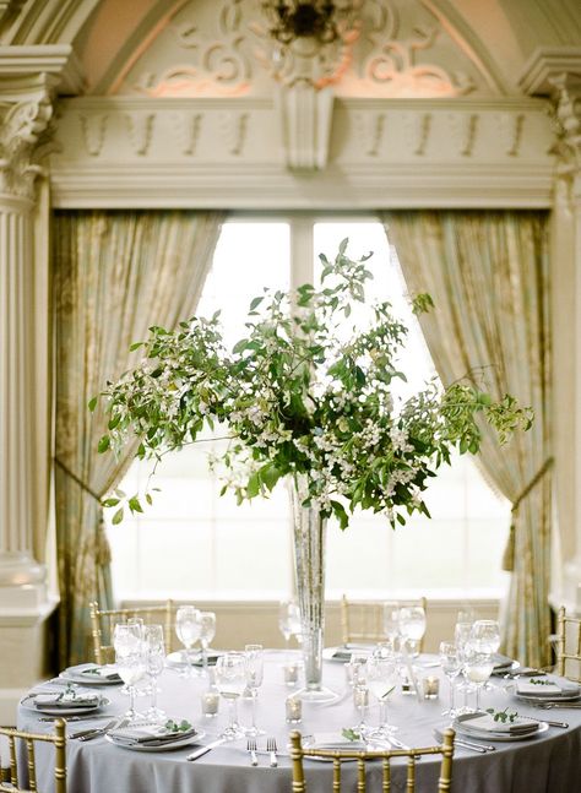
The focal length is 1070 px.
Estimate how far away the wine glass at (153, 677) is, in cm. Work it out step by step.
Edge pixels: (155, 624), (155, 719)
Real size ≈ 28.1 cm
Apparent size = 719 − 624 = 95 px
Depth = focal length × real size ÷ apparent size = 1070 × 28.1 ÷ 95 = 316.5 cm
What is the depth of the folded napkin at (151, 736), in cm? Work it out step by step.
Edge pixels: (106, 735), (196, 734)
Real size ≈ 24.5 cm
Apparent size = √((196 − 106)² + (735 − 734)²) = 90 px
Depth = focal length × real size ÷ apparent size = 1070 × 24.5 ÷ 90 = 291.3 cm
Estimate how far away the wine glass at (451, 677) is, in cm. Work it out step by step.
Edge pixels: (444, 641), (450, 716)
Real size ≈ 22.1 cm
Apparent size = √((450 − 444)² + (716 − 641)²) = 75 px
Depth = focal length × real size ÷ apparent size = 1070 × 22.1 ÷ 75 = 315.3 cm
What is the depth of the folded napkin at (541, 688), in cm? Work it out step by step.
Edge pixels: (515, 687), (562, 689)
Real size ≈ 15.0 cm
Apparent size = √((562 − 515)² + (689 − 687)²) = 47 px
Depth = focal length × real size ÷ apparent size = 1070 × 15.0 ÷ 47 = 341.5 cm
